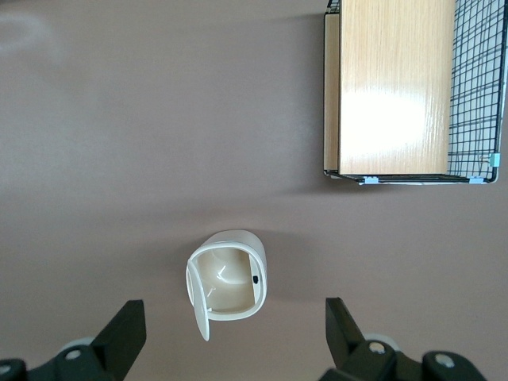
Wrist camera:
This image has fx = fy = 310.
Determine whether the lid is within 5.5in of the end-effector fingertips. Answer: nope
